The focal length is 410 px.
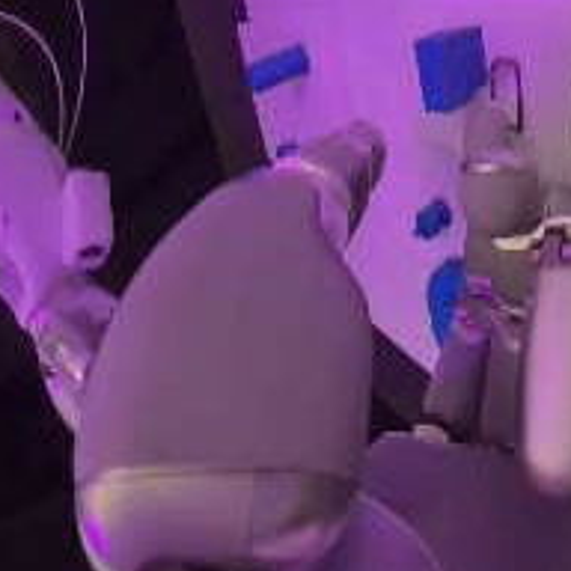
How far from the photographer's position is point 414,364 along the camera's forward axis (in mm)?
325

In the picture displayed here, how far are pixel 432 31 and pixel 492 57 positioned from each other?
0.03 meters

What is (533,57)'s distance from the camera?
105mm

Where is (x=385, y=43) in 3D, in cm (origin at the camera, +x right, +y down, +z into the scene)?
(4.5, -9.4, 17.5)

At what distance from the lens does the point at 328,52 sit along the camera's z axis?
22.2 cm

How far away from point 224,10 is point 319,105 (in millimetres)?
192

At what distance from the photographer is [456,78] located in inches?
4.76

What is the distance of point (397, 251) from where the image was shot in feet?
0.85

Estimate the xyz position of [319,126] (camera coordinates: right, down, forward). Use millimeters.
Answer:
(22, -88, 269)

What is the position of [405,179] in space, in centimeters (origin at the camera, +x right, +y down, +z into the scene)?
(6.7, -4.7, 21.3)

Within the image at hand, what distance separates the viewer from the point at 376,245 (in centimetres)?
28.3

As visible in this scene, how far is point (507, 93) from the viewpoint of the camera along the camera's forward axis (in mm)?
120

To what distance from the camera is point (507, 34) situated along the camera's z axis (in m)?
0.11

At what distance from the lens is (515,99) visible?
0.385 feet
